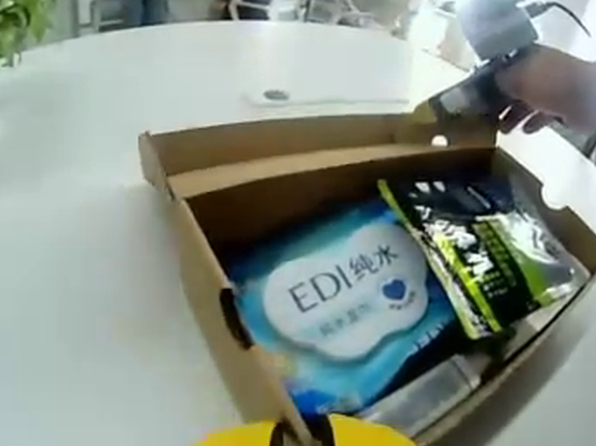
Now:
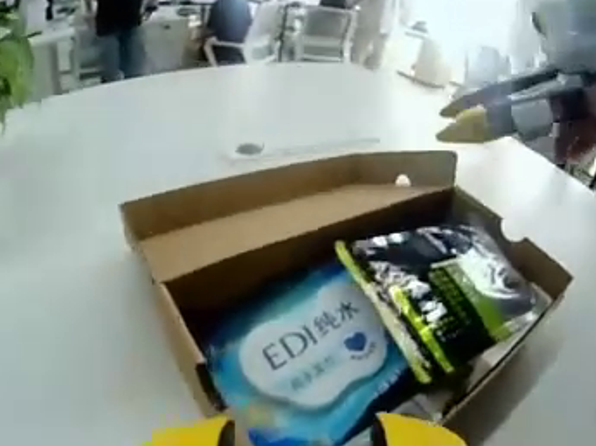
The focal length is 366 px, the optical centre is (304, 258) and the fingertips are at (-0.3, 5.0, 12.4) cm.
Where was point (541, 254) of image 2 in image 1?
[582, 225]
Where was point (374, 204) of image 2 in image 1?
[416, 151]
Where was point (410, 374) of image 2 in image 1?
[457, 328]
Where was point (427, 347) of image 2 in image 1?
[475, 301]
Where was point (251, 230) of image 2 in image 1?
[283, 167]
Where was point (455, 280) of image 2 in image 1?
[499, 237]
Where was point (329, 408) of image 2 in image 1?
[361, 361]
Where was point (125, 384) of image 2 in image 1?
[140, 321]
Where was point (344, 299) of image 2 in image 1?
[383, 243]
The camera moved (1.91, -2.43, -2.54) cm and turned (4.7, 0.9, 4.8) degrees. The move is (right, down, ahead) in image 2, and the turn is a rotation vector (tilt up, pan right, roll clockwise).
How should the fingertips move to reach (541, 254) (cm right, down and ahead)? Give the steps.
Match in image 1: (582, 225)
Lens distortion: too large to triangulate
Depth ≈ 27.7 cm
Right of the camera ≈ 21.2 cm
Down from the camera ≈ -0.3 cm
Offset = (right, down, depth) - fingertips = (21.2, -0.3, 27.7) - (-0.3, 5.0, 12.4) = (21.5, -5.3, 15.3) cm
Would the fingertips close on that exact spot? no
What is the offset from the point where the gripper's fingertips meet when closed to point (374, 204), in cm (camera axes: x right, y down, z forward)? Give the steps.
Match in image 1: (416, 151)
Lens distortion: too large to triangulate
Depth ≈ 30.5 cm
Right of the camera = (x - centre x) × depth / focal length = (374 - 304) × 30.5 / 366 = 5.8 cm
Down from the camera = (y - centre y) × depth / focal length = (204 - 258) × 30.5 / 366 = -4.5 cm
Offset = (right, down, depth) - fingertips = (5.8, -4.5, 30.5) - (-0.3, 5.0, 12.4) = (6.1, -9.5, 18.1) cm
Would the fingertips close on that exact spot? no
